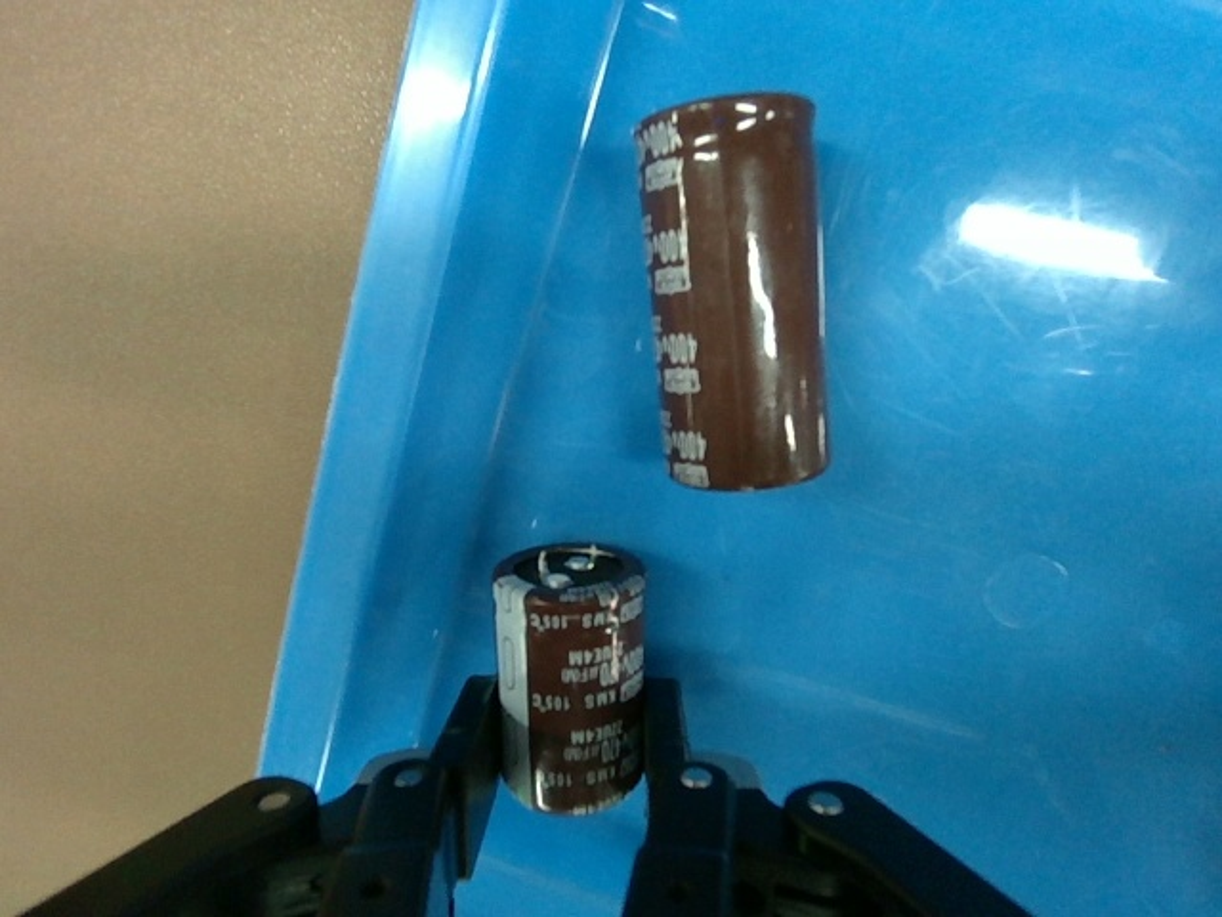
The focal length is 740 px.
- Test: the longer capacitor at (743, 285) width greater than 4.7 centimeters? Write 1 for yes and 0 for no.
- 0
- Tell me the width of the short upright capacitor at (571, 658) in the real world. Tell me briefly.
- My estimate is 2.8 centimeters.
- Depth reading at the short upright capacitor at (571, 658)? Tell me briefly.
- The camera is 13.3 centimeters from the short upright capacitor at (571, 658).
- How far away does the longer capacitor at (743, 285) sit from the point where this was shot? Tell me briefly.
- Around 11.4 centimeters.
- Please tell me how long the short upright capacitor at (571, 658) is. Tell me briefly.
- Somewhere around 5.2 centimeters.
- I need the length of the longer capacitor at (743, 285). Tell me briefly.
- I make the longer capacitor at (743, 285) about 6.0 centimeters.
